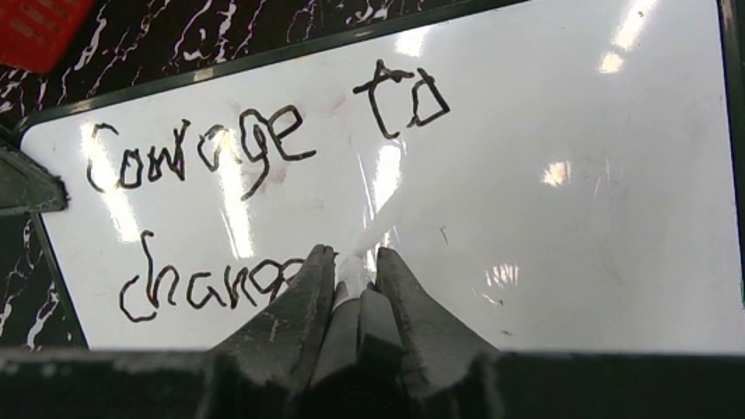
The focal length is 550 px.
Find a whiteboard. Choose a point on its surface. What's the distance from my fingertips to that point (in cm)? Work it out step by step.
Where the fingertips would meet: pixel (359, 265), depth ≈ 14.9 cm
Whiteboard: pixel (532, 146), depth ≈ 20.1 cm
Forward = object depth - fingertip depth = 20.1 - 14.9 = 5.2 cm
Right of the fingertips ≈ 6.3 cm
Down from the fingertips ≈ -3.7 cm
Straight-line distance = √(forward² + right² + down²) = √(5.2² + 6.3² + (-3.7)²) = 9.0 cm
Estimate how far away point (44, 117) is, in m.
0.24
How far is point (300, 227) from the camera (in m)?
0.23
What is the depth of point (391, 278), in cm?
13.2
